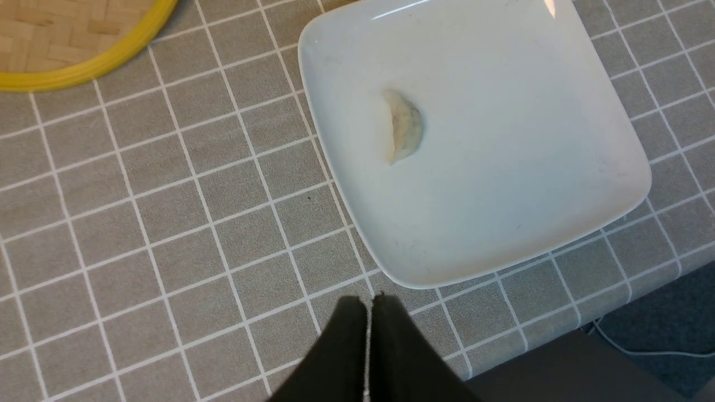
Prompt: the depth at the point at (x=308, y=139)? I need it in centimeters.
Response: 40.0 centimeters

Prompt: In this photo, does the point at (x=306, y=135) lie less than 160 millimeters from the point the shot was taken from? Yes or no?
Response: No

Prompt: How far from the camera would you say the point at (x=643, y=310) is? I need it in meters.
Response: 1.227 meters

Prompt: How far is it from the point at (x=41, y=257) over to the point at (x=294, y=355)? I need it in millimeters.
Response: 196 millimeters

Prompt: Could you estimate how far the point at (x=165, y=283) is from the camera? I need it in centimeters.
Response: 37.0 centimeters

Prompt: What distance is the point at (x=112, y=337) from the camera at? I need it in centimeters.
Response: 36.0 centimeters

